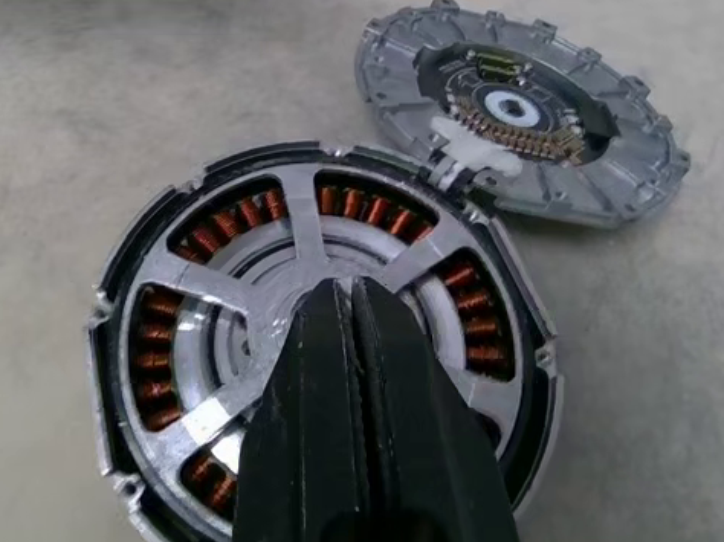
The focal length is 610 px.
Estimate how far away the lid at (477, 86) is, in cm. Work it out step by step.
True span ≈ 8.4 cm
Edges: (370, 23), (668, 200)
Apparent span = √((668 − 370)² + (200 − 23)²) = 347 px
Distance = focal length × true span ÷ apparent span = 610 × 8.4 ÷ 347 = 14.8 cm
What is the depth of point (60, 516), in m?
0.111
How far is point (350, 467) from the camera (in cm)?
6.2
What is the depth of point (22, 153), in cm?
15.1
